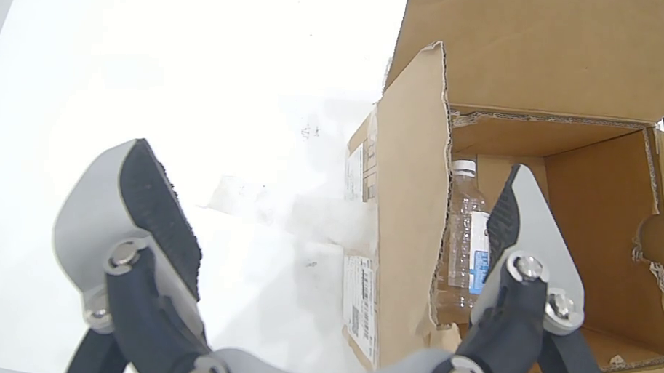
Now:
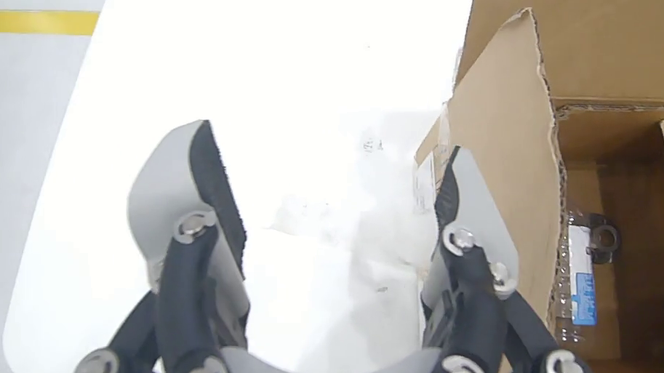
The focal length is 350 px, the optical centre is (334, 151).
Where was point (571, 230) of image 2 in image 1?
[473, 215]
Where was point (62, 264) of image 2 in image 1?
out of view
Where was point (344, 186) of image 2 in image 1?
[281, 169]
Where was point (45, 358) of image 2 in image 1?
out of view
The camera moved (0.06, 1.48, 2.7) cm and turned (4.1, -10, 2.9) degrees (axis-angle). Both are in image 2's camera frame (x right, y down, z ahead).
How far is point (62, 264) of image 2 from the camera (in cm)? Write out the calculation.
Same point in image 1: out of view, so can't triangulate
Estimated depth: about 39.8 cm
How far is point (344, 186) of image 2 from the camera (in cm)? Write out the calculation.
Same point in image 1: (281, 169)
Lens distortion: small
Corrected for the turn = (281, 169) rotated by (-4.1, 10, -2.9) degrees = (344, 195)
Parallax in y = 195 - 186 = 9 px, too small to triangulate
Estimated depth: about 41.6 cm
